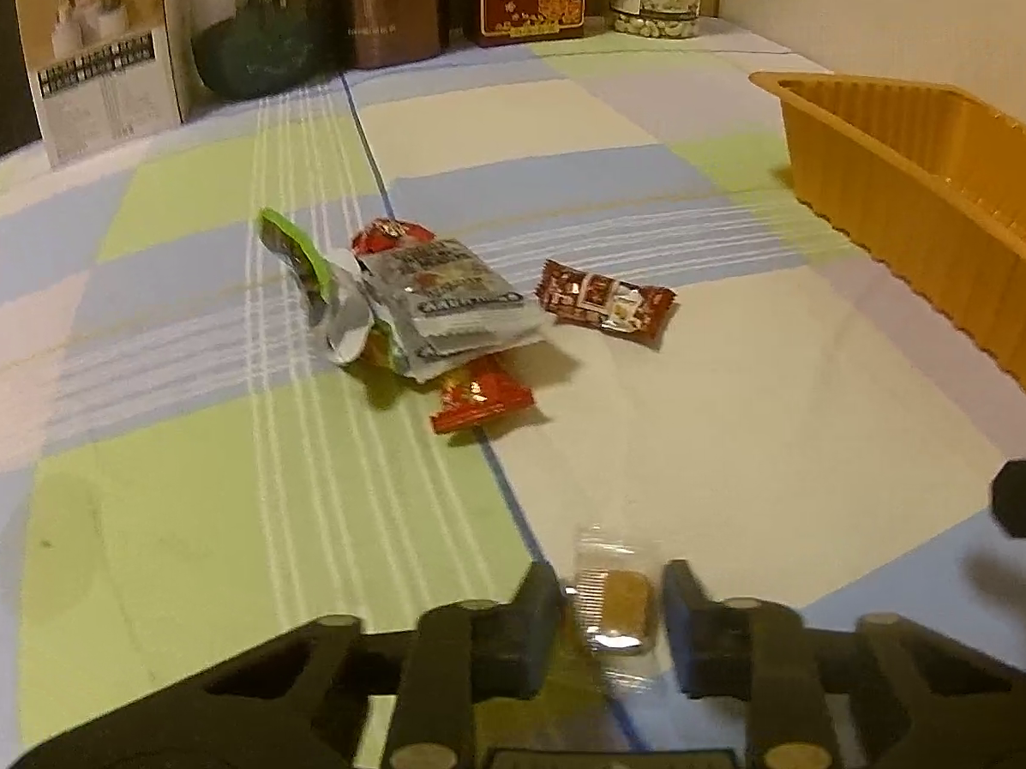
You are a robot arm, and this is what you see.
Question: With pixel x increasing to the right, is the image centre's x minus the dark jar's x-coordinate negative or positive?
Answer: positive

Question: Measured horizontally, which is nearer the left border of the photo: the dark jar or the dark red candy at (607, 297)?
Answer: the dark jar

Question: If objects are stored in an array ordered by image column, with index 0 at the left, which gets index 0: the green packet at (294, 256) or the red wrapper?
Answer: the green packet

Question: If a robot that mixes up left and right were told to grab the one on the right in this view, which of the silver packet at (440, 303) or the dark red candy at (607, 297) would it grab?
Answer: the silver packet

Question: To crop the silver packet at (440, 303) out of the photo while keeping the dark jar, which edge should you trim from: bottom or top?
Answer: bottom

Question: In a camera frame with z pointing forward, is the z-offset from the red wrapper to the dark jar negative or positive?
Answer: positive

